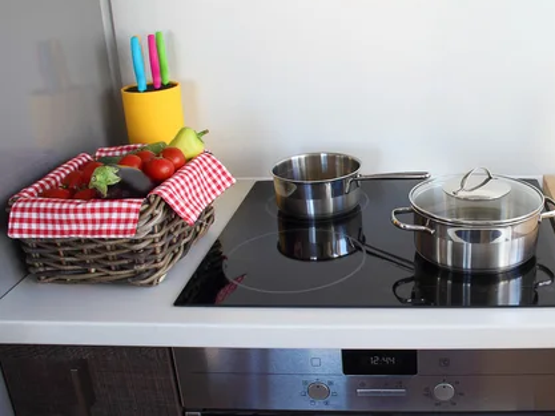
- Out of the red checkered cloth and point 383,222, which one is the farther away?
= point 383,222
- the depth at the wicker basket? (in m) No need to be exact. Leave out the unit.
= 1.5
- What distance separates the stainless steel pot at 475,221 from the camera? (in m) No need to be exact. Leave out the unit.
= 1.5
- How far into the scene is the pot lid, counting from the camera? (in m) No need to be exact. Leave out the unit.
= 1.6
